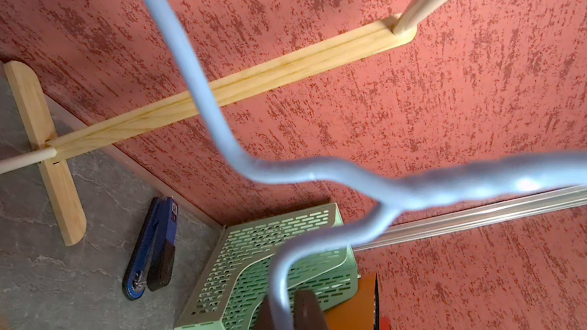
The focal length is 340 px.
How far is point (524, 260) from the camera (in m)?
0.77
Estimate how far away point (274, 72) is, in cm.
34.9
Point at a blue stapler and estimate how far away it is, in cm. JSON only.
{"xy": [152, 250], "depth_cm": 54.3}
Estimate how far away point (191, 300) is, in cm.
60.8
